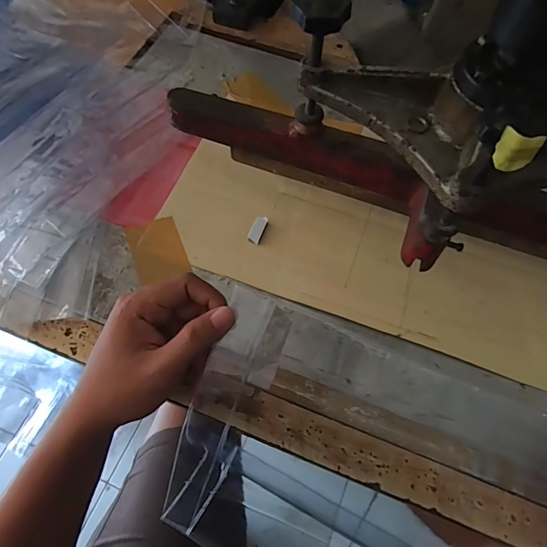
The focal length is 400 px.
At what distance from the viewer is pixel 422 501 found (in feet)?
0.98

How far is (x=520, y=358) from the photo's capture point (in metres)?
0.34

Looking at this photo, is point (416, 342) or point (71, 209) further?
point (71, 209)

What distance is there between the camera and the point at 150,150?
432mm

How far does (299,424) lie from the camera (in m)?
0.32

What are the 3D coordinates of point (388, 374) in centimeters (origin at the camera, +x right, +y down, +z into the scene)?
(9.8, 8.6, 33.6)

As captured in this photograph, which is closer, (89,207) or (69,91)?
(89,207)

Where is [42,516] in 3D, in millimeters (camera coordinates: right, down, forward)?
(-171, 180, 295)

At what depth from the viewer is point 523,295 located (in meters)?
0.37

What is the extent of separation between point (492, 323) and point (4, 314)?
0.43 meters

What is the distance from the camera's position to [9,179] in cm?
39.8

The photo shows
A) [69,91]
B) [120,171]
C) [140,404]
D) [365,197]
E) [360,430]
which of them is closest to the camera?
[140,404]

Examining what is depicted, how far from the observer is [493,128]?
7.65 inches

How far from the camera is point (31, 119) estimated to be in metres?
0.44

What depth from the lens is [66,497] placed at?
1.005ft

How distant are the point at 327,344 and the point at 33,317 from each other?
0.25m

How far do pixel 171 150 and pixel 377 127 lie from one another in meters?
0.25

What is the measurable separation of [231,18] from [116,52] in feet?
0.53

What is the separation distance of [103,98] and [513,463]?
1.785ft

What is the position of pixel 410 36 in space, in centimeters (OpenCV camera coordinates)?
(10.9, -18.8, 31.4)

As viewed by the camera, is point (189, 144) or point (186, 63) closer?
point (189, 144)

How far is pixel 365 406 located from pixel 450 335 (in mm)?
101

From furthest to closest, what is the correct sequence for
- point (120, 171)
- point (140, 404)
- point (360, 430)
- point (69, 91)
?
point (69, 91) → point (120, 171) → point (360, 430) → point (140, 404)
